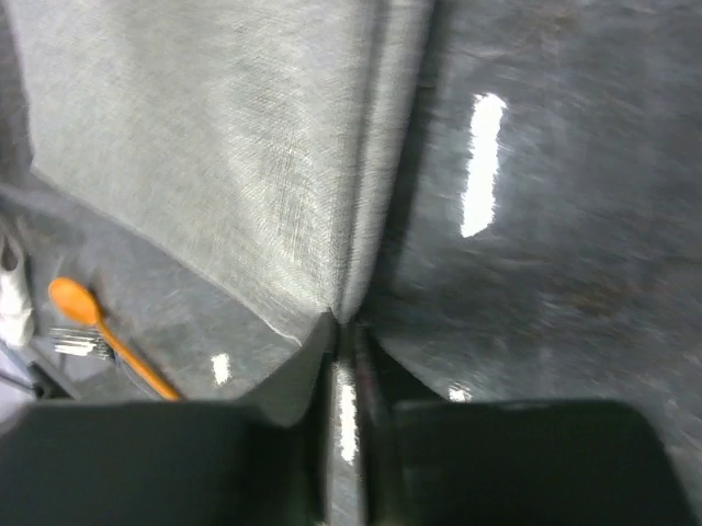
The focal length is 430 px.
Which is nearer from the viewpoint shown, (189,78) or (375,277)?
(375,277)

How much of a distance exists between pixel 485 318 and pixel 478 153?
0.149ft

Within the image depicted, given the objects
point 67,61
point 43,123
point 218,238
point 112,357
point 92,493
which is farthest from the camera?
point 112,357

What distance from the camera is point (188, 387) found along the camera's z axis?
0.879 ft

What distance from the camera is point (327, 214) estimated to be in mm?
142

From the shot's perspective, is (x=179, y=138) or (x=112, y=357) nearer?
(x=179, y=138)

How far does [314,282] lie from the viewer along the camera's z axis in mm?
156

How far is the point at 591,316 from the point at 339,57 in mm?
95

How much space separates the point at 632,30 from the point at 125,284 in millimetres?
285

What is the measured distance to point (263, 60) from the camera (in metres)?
0.140

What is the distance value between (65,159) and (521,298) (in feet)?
0.931

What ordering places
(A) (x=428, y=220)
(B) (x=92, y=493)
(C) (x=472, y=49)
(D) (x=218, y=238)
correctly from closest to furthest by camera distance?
(B) (x=92, y=493)
(C) (x=472, y=49)
(A) (x=428, y=220)
(D) (x=218, y=238)

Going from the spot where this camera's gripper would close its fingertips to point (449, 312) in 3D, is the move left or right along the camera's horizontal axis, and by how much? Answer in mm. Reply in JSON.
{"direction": "right", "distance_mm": 32}

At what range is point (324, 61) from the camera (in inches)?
4.89

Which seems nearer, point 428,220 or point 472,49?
point 472,49

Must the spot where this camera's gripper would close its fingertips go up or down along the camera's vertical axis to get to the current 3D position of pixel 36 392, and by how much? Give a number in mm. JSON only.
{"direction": "down", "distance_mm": 143}

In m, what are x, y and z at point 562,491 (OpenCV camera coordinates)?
(0.015, 0.016, 0.031)

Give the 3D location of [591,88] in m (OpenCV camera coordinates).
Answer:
(0.050, -0.036, 0.087)

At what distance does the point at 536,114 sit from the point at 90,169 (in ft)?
0.815

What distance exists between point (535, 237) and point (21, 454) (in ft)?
0.338

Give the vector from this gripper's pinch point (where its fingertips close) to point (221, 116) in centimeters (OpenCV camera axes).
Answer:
(-4.6, -7.6, 1.1)

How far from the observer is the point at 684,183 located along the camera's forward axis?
0.083 meters

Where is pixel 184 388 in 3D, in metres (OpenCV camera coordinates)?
(-0.105, 0.079, 0.272)

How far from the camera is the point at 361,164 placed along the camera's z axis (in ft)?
0.419

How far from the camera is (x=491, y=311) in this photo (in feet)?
0.389

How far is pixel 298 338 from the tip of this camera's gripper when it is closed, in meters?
0.033

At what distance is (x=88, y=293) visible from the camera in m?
0.319
